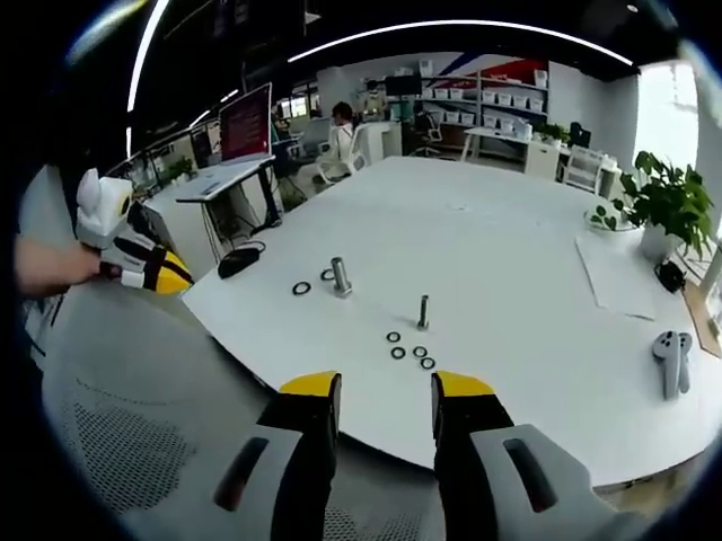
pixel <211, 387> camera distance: 26.0cm
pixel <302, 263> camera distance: 48.0cm
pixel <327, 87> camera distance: 444.0cm
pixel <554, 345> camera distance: 26.4cm
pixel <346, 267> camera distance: 45.3cm
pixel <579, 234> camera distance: 48.6cm
